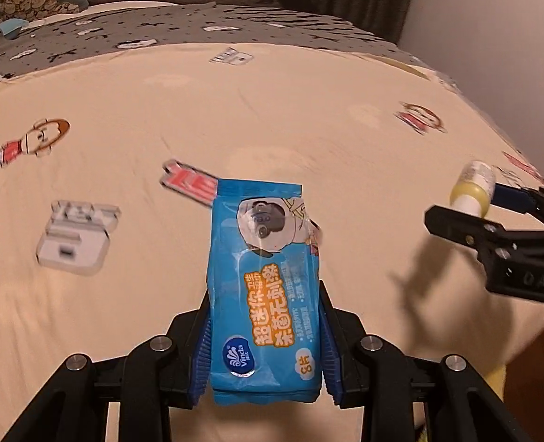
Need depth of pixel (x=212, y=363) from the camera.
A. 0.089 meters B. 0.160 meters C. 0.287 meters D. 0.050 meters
A.
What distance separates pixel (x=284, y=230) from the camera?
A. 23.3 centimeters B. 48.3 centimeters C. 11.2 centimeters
C.
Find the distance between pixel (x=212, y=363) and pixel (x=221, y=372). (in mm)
4 millimeters
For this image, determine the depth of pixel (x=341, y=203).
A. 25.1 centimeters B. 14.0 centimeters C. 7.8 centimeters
A.
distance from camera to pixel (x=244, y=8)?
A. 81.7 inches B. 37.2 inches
B.
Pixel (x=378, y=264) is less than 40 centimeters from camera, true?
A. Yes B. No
A.
